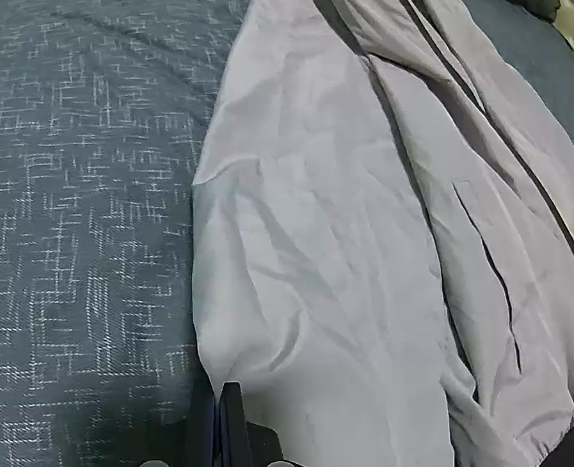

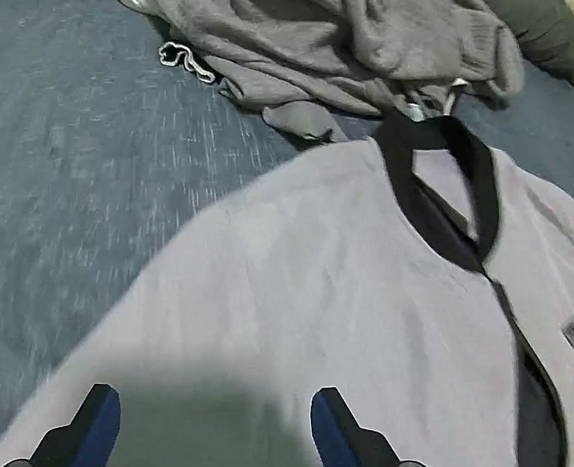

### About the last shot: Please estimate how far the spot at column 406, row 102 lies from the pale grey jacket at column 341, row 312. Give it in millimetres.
270 millimetres

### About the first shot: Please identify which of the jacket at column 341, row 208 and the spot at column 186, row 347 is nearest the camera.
the spot at column 186, row 347

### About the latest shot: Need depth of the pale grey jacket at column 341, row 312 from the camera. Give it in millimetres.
217 millimetres

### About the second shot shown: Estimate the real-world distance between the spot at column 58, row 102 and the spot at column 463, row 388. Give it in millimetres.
360 millimetres

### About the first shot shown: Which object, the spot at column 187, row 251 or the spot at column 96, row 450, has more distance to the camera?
the spot at column 187, row 251

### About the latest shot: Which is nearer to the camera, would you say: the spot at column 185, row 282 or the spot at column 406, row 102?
the spot at column 185, row 282

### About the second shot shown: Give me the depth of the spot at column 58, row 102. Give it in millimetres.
262 millimetres

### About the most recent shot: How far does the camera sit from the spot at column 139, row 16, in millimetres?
360 millimetres

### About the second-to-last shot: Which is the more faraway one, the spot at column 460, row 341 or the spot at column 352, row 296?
the spot at column 460, row 341

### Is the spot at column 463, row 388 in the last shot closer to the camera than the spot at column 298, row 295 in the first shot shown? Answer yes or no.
no

